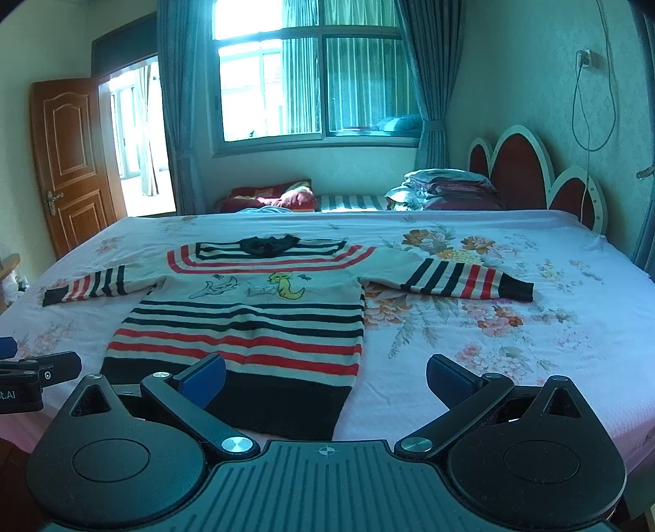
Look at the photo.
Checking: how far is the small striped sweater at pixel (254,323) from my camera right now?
0.48 m.
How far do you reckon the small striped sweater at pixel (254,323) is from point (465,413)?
0.45 m.
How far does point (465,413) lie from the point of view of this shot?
0.07 m.
